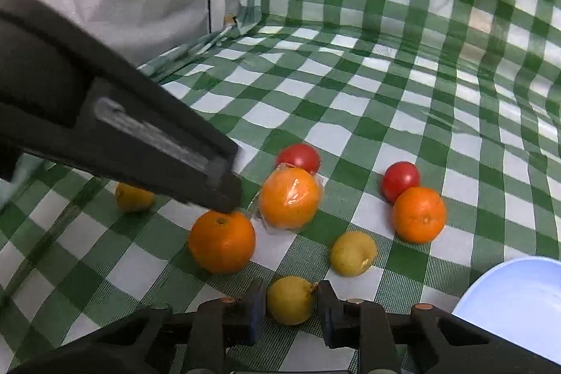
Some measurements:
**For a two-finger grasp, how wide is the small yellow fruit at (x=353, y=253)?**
Approximately 3 cm

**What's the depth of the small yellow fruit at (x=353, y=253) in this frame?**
Approximately 17 cm

